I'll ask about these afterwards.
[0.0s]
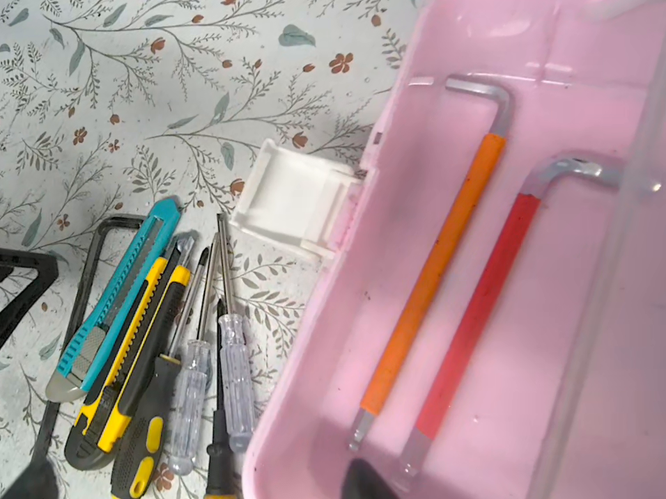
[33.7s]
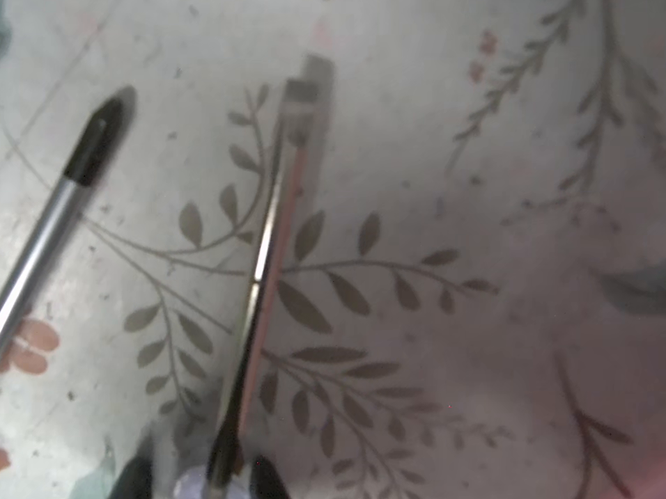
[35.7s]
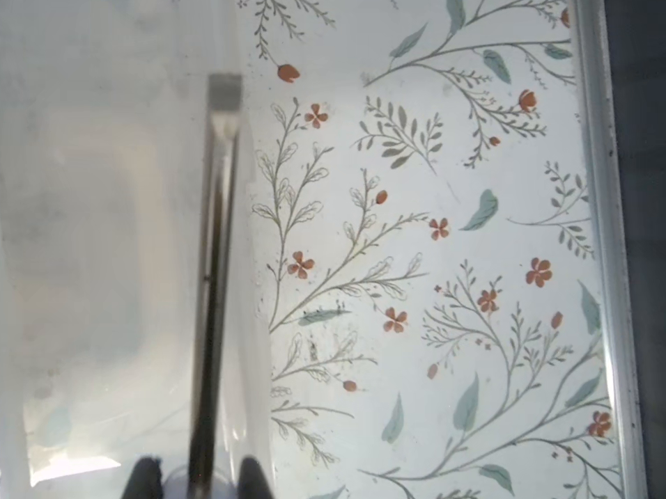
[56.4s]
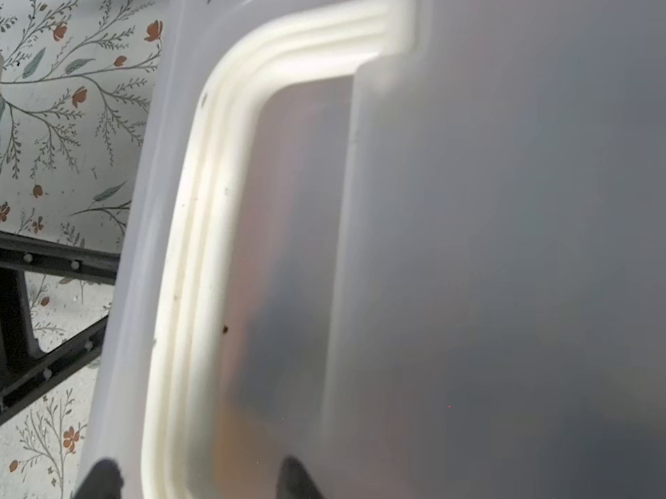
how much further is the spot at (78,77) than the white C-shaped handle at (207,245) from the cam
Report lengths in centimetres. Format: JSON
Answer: {"estimate_cm": 19.4}
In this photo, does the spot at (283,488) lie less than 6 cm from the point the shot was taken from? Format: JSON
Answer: {"estimate": false}
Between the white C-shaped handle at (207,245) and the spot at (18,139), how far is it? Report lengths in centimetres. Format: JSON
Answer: {"estimate_cm": 30.6}
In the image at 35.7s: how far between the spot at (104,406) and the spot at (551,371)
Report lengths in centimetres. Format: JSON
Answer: {"estimate_cm": 26.0}
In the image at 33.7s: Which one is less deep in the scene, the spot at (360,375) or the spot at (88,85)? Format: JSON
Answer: {"estimate": "spot at (88,85)"}
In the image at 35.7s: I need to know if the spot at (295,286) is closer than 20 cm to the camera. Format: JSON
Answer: {"estimate": false}
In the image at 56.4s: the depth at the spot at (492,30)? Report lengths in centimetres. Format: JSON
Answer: {"estimate_cm": 11.3}
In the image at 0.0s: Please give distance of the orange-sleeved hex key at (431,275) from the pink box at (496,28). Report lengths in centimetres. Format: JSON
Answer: {"estimate_cm": 12.8}
